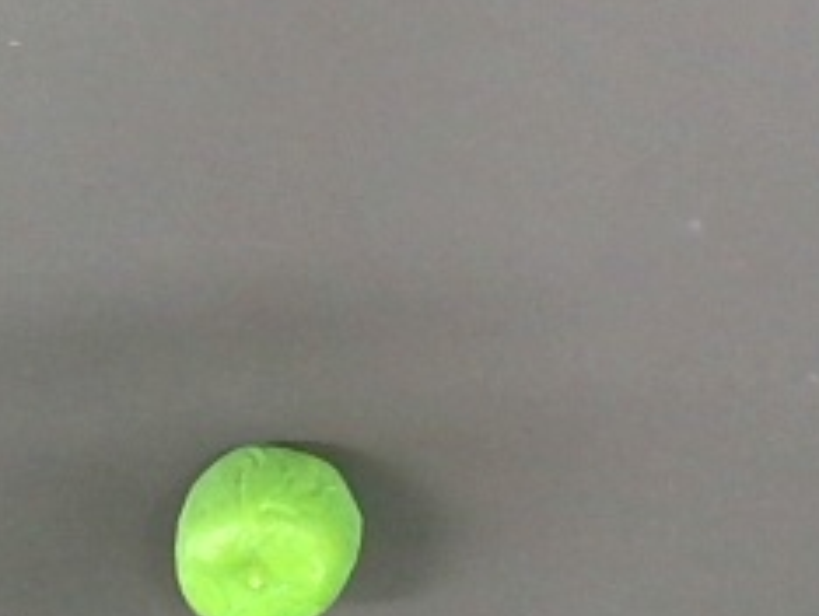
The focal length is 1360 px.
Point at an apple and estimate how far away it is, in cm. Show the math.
Position in the image: (267, 547)
Edge pixels: (176, 542), (362, 542)
Apparent span = 362 − 176 = 186 px
Physical span ≈ 7.6 cm
Depth = focal length × physical span ÷ apparent span = 1360 × 7.6 ÷ 186 = 55.6 cm
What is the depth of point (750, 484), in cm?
59.7
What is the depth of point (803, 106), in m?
0.558
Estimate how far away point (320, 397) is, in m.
0.589
